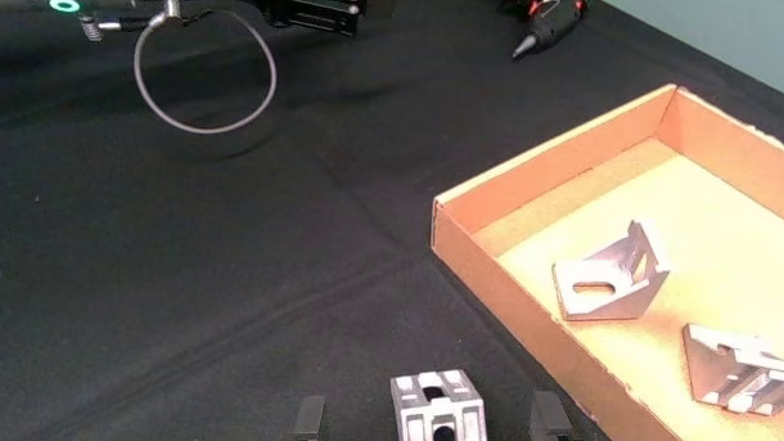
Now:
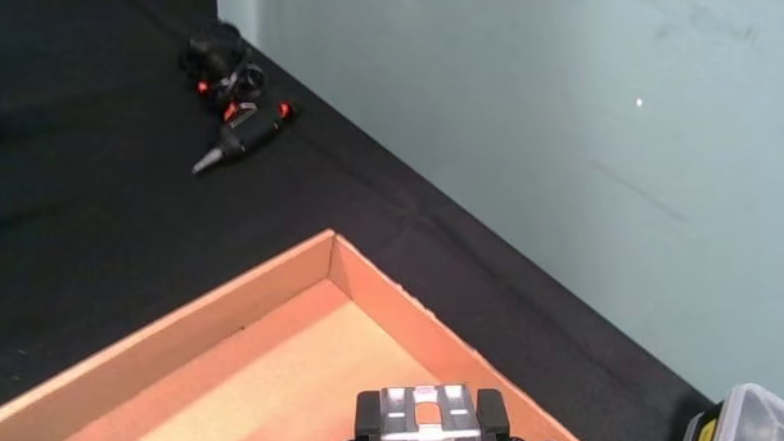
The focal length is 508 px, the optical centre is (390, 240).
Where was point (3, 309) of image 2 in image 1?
[402, 146]
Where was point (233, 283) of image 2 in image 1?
[600, 118]
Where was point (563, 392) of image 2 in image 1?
out of view
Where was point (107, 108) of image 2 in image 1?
[425, 14]
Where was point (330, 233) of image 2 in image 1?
[671, 86]
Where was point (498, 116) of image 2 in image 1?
[769, 22]
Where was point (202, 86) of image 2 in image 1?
out of view
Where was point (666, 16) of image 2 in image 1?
out of view
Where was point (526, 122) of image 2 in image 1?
out of view
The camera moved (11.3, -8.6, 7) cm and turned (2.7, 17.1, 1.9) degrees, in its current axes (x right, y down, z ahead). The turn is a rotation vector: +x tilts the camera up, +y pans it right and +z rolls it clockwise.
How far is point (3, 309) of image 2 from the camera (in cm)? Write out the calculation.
Same point in image 1: (402, 146)
Lens distortion: small
Corrected for the turn = (402, 146) rotated by (-2.7, -17.1, -1.9) degrees = (244, 170)
Shift in x = 244 - 3 = 241 px
Pixels from centre = 244 - 390 = -146 px
Depth = (focal length × move right - pixels from centre × move ahead) / shift = (508 × 11.3 - (-146) × 7) / 241 = (5740.4 - (-1022)) / 241 = 6762.4 / 241 = 28.1 cm
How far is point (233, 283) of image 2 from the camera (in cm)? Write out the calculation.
Same point in image 1: (600, 118)
Lens distortion: small
Corrected for the turn = (600, 118) rotated by (-2.7, -17.1, -1.9) degrees = (433, 147)
Shift in x = 433 - 233 = 200 px
Pixels from centre = 433 - 390 = 43 px
Depth = (focal length × move right - pixels from centre × move ahead) / shift = (508 × 11.3 - 43 × 7) / 200 = (5740.4 - 301) / 200 = 5439.4 / 200 = 27.2 cm
